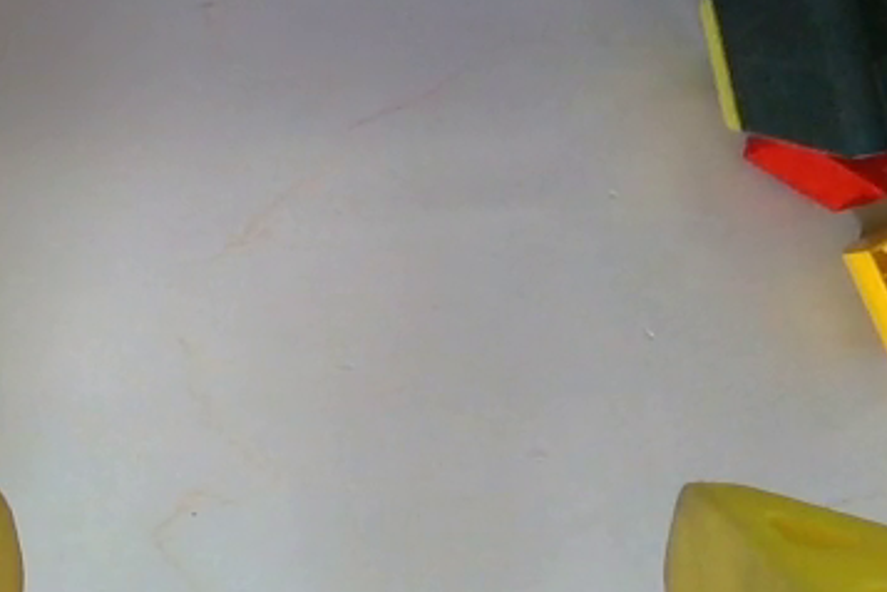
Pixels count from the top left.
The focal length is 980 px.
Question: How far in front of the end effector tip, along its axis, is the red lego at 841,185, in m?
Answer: 0.159m.

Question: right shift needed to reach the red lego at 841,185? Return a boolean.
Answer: True

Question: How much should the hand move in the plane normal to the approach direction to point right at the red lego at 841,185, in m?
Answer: Right 0.132m, then down 0.041m.

